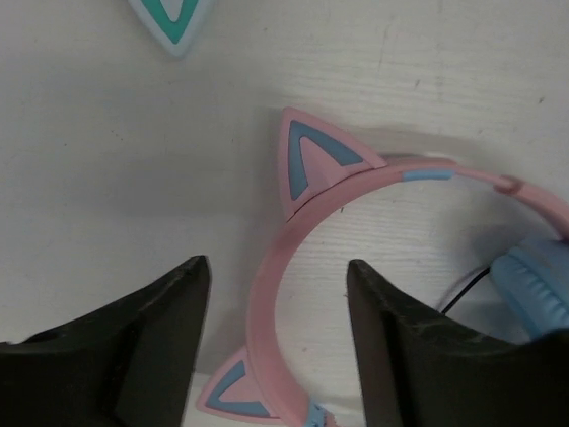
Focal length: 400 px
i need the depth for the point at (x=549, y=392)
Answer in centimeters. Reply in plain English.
The distance from the camera to the point at (x=549, y=392) is 3.8 centimeters.
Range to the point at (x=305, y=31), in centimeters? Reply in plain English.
The camera sees the point at (x=305, y=31) at a depth of 19.3 centimeters.
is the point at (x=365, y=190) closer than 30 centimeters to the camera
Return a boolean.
true
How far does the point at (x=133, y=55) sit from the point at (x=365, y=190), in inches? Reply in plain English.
Measured point to point, the point at (x=365, y=190) and the point at (x=133, y=55) are 5.1 inches apart.
